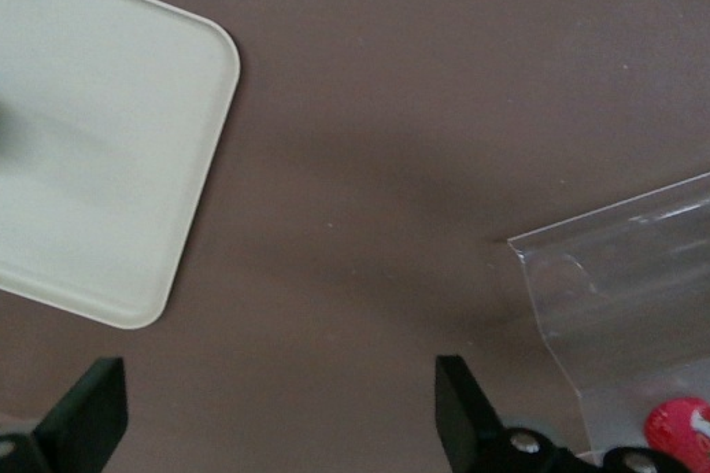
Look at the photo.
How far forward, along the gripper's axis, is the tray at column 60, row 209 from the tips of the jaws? ~0.275 metres
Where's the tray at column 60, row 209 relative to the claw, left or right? left
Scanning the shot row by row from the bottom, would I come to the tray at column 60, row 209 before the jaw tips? no
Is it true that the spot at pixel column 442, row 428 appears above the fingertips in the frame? no
